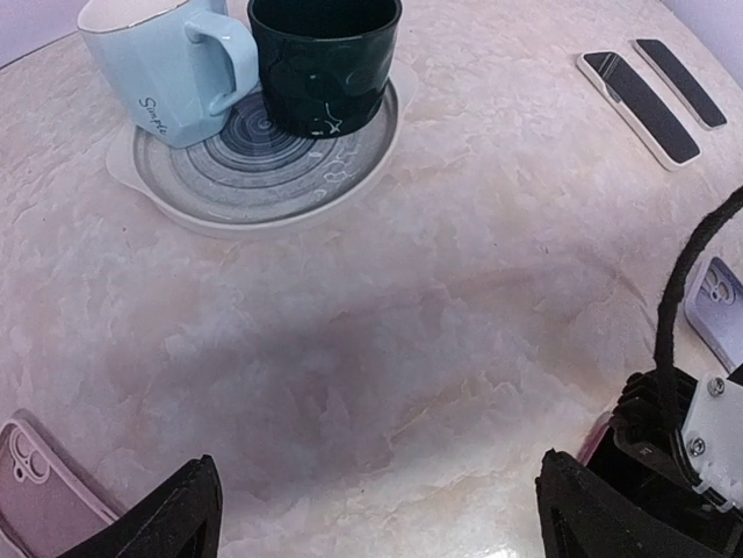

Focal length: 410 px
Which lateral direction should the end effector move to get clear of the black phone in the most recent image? left
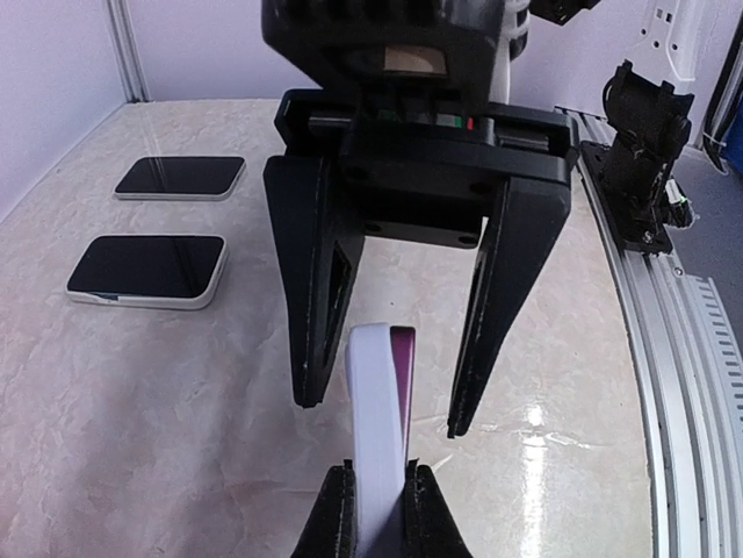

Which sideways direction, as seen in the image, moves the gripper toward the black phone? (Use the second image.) left
